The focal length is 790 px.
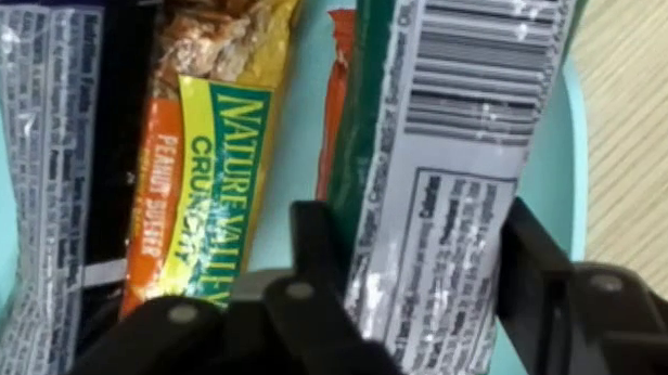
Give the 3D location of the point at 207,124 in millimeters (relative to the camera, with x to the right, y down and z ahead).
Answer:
(-33, -16, 202)

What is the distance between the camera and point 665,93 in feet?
0.816

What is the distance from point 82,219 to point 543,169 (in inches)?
5.09

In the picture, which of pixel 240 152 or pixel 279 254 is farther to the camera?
pixel 279 254

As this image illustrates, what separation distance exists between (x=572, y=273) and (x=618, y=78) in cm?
12.8

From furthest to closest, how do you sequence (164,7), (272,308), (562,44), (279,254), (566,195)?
(279,254) → (566,195) → (164,7) → (562,44) → (272,308)

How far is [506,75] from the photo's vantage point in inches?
5.52

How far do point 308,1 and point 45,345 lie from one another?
0.385 feet

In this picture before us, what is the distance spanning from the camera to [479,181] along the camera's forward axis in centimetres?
14.8

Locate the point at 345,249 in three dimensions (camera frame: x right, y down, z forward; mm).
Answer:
(2, 12, 156)

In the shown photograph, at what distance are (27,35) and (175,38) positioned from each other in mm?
36

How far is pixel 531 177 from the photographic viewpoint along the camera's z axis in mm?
239

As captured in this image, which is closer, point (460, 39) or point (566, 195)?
point (460, 39)

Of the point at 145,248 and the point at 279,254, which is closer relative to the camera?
the point at 145,248

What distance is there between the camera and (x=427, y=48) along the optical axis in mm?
137

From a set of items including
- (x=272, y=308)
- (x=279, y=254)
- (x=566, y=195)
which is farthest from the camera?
(x=279, y=254)

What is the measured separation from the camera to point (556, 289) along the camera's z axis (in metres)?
0.139

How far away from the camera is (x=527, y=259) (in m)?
0.147

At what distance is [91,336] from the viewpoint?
209mm

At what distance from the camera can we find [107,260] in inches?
8.08

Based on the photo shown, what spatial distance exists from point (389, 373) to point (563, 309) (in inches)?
1.75

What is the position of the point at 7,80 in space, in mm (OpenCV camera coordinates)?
(-78, -25, 182)

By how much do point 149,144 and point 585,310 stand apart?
122mm
